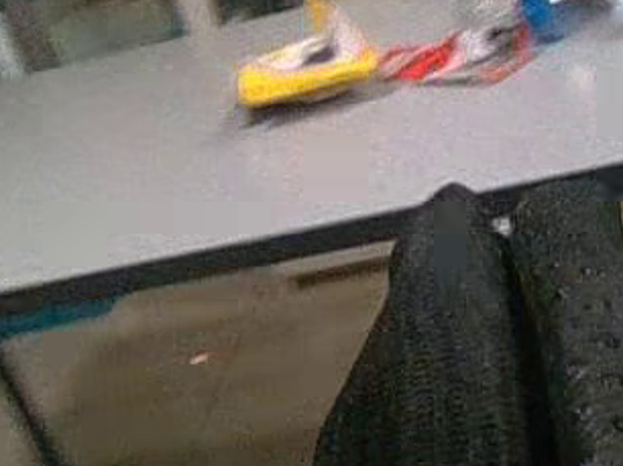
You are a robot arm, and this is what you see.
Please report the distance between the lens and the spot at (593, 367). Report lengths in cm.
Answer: Somewhere near 6.3 centimeters.
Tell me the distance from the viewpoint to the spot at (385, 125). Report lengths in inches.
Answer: Maybe 22.1 inches.
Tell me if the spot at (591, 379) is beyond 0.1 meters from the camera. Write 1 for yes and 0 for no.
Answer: 0
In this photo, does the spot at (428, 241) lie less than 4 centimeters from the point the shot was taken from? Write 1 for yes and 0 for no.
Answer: 0
